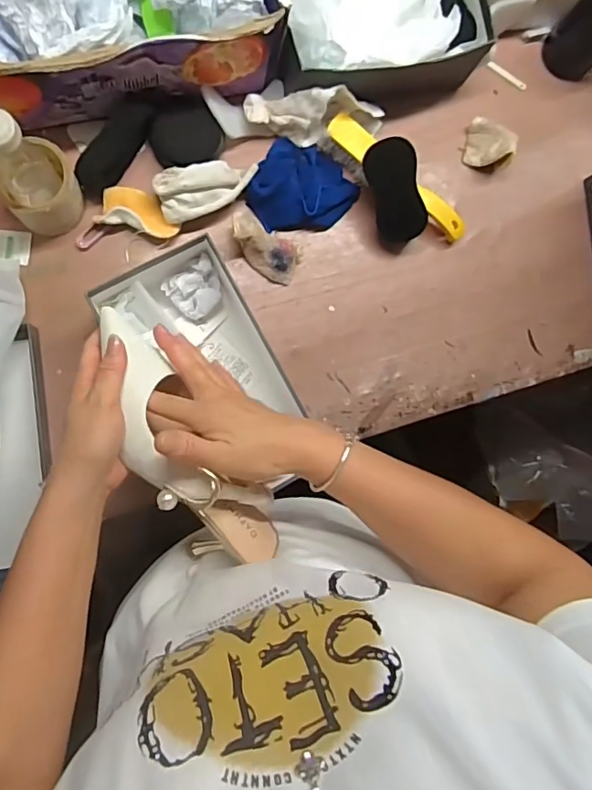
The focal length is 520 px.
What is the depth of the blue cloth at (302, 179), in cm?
69.0
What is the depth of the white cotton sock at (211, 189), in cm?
65.7
